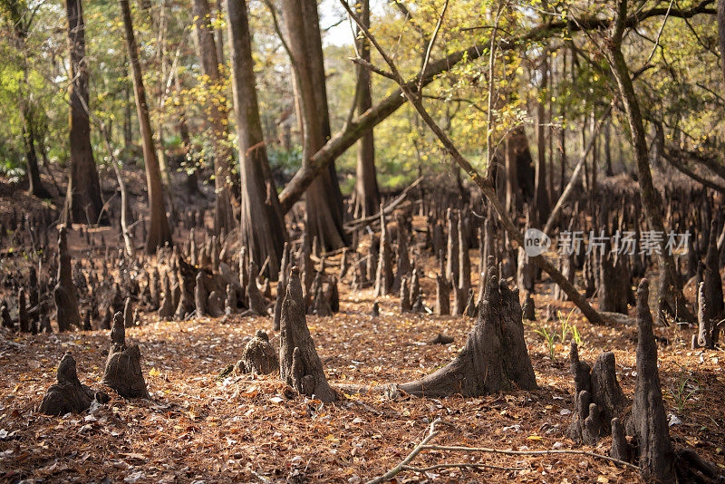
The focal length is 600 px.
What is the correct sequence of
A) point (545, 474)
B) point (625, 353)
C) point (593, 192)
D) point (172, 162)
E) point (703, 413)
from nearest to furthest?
point (545, 474)
point (703, 413)
point (625, 353)
point (593, 192)
point (172, 162)

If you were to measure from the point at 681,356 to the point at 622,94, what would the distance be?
233cm

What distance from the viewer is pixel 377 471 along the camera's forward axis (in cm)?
291

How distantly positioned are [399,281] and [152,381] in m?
4.37

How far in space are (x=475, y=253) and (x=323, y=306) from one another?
14.7 ft

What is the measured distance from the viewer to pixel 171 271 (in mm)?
8031

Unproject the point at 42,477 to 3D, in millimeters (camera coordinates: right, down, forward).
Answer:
(-1424, 1045, 2668)

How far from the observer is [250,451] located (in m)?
3.08

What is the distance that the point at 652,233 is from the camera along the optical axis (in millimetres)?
5973

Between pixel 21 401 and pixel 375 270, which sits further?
pixel 375 270

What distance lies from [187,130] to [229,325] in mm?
14131

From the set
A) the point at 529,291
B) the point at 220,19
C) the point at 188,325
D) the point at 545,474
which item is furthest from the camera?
the point at 220,19

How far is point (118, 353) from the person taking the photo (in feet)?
12.0

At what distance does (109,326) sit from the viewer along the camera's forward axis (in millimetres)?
6984

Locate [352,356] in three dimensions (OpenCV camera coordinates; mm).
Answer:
(-88, 967, 5066)

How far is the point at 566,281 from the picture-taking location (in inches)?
215

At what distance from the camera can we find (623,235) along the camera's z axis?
9242mm

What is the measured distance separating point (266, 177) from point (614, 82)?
5118mm

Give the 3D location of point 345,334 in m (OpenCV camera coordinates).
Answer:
(-0.16, 0.91, 5.89)

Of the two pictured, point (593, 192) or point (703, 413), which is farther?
point (593, 192)

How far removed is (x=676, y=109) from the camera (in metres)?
8.96

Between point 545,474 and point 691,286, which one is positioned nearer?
point 545,474

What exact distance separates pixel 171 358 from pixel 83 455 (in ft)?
6.81
